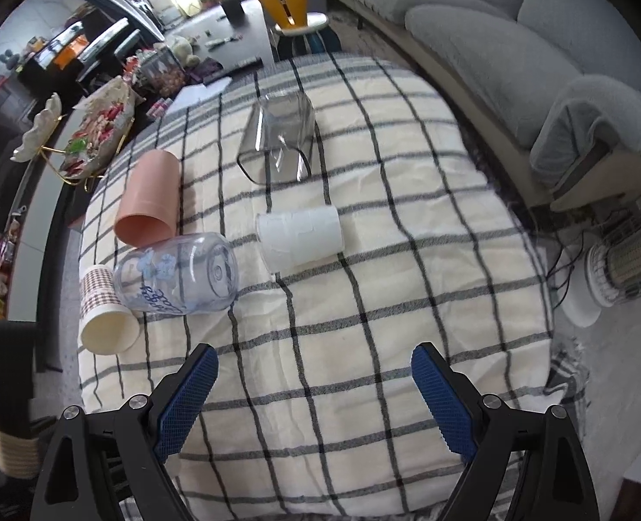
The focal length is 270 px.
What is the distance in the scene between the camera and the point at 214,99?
0.35 m

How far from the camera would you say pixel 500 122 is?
19.78 inches

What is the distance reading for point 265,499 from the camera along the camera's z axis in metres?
0.17

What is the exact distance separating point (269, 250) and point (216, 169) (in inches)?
6.57

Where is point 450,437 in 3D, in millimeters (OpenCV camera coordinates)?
(44, 58, 66)

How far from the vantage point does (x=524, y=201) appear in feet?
1.78

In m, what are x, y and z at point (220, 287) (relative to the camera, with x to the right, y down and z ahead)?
(-0.082, 0.021, 0.206)

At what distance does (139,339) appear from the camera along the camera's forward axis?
244mm

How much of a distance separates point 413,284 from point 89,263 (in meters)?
0.45

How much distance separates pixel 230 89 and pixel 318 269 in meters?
0.34

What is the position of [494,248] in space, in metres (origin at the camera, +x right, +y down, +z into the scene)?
(0.160, -0.013, 0.209)

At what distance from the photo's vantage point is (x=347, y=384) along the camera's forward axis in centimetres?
19.8

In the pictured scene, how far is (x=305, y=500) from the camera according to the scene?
0.17 m

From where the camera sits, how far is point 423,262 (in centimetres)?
21.8

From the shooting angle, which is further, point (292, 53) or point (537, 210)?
point (292, 53)

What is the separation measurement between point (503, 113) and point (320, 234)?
1.988ft

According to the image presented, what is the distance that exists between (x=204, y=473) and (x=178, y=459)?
0.109 feet

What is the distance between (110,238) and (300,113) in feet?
1.04

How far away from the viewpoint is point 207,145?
12.35 inches

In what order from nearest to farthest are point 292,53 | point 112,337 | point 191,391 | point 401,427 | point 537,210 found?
point 191,391, point 401,427, point 112,337, point 537,210, point 292,53

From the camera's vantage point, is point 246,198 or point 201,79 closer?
point 246,198

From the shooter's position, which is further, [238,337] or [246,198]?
[246,198]

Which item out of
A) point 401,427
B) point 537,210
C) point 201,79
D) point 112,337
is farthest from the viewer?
point 537,210
